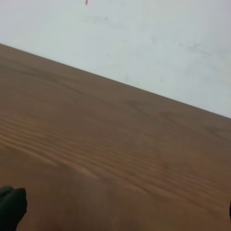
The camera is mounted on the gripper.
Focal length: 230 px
**I need to know which is nearer the camera, the point at column 143, row 48 or the point at column 35, row 227.
(1) the point at column 143, row 48
(2) the point at column 35, row 227**
(2) the point at column 35, row 227

**How far is the point at column 35, row 227 located from the white wall located at column 186, row 40?
(1) 0.814 m
(2) 1.380 m
(3) 0.480 m
(4) 0.283 m**
(3) 0.480 m

**How far into the scene is the white wall located at column 186, row 40, counting from the camera?
(1) 1.125 m
(2) 0.532 m**
(2) 0.532 m

**What's the distance to the point at column 107, row 83 from the camera position?
(1) 0.364 m
(2) 0.223 m
(3) 0.594 m
(4) 0.969 m**
(3) 0.594 m

**Using depth, how far is the point at column 100, row 41 from the point at column 71, row 203?
(1) 0.414 m
(2) 0.273 m**
(1) 0.414 m

**Can you measure the point at column 218, row 168 to the point at column 107, row 83?
(1) 0.333 m
(2) 0.157 m**
(1) 0.333 m

